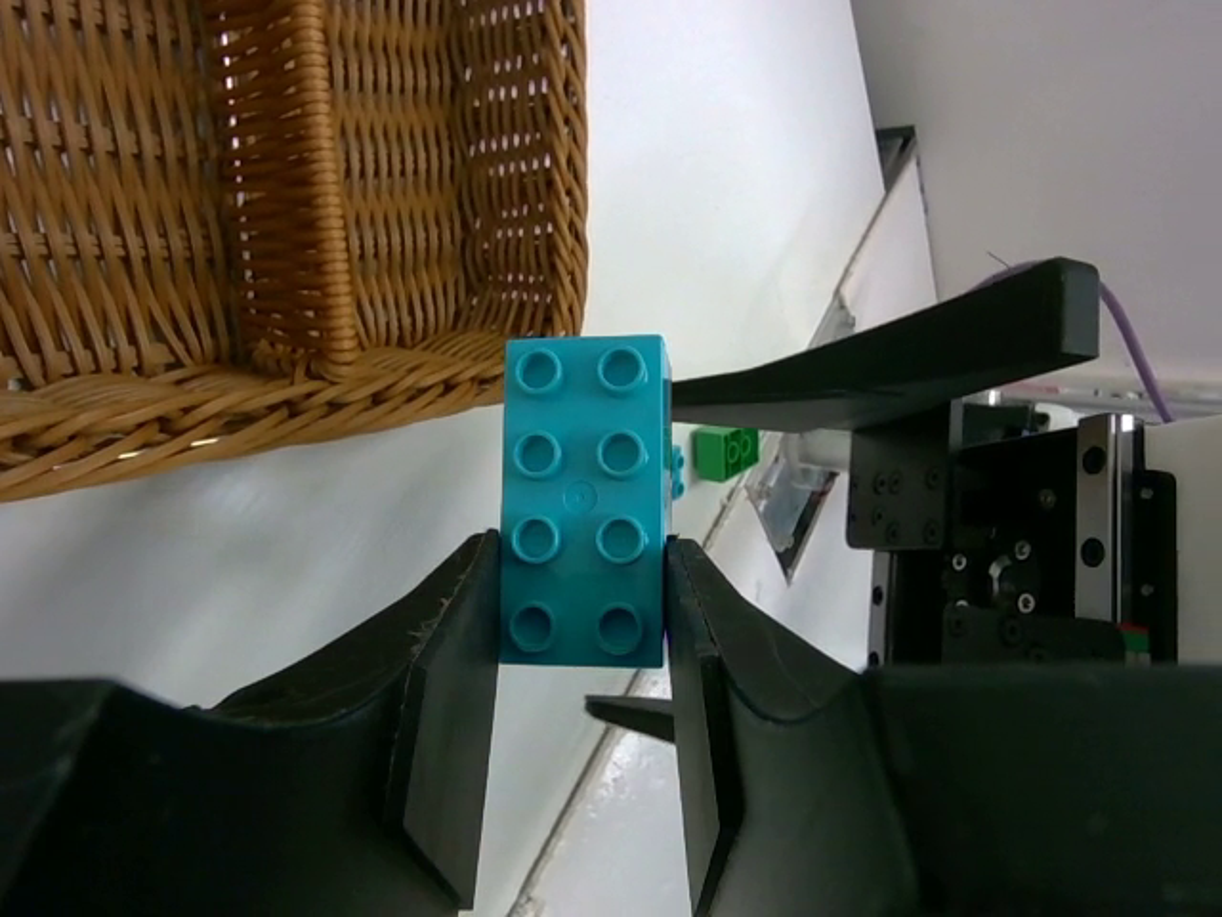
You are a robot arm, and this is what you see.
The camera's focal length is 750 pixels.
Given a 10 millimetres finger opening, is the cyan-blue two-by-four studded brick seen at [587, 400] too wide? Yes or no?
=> yes
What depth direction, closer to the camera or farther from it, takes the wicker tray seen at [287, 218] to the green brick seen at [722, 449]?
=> farther
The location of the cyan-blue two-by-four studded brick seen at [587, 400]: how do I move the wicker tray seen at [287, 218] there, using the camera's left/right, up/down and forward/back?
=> 85 millimetres to the right, 55 millimetres down and 62 millimetres back
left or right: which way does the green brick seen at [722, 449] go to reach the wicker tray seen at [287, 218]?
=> left
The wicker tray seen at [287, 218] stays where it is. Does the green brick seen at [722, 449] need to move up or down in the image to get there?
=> up
